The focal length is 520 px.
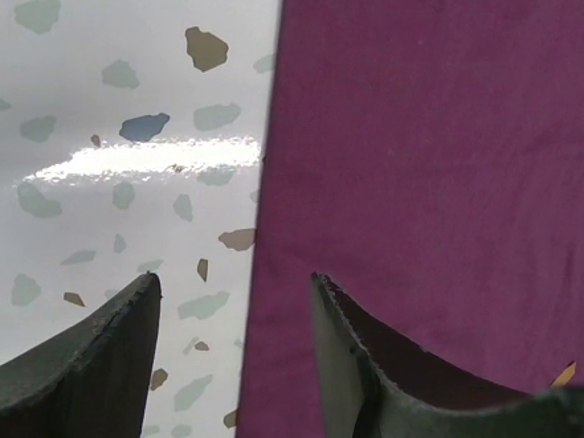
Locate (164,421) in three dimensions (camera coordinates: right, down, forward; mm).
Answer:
(-64, 102, 262)

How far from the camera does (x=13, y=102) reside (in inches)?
6.49

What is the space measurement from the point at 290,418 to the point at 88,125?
0.214 m

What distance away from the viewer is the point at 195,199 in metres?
0.218

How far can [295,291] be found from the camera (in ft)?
0.884

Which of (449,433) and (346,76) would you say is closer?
(449,433)

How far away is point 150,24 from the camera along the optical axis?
17.8cm

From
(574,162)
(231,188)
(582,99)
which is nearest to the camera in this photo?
(231,188)

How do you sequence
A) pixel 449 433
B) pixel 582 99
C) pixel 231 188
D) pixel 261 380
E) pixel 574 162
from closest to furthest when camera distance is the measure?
pixel 449 433, pixel 231 188, pixel 261 380, pixel 582 99, pixel 574 162

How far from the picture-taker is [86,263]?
20.3cm

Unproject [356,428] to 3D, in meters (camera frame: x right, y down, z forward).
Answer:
(0.010, 0.034, 0.085)

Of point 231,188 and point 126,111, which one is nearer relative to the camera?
point 126,111

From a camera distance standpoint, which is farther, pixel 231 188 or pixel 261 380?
pixel 261 380

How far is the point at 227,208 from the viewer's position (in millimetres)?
229

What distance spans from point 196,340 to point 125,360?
15.1 cm

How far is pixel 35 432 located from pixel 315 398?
0.893ft

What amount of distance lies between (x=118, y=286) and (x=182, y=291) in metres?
0.030

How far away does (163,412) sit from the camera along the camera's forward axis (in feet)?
0.848

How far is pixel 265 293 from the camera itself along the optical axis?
0.852 ft

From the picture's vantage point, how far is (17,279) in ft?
0.625

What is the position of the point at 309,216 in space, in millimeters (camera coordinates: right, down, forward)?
(8, -1, 253)

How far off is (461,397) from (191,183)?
16.4 cm

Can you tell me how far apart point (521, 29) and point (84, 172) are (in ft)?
0.785
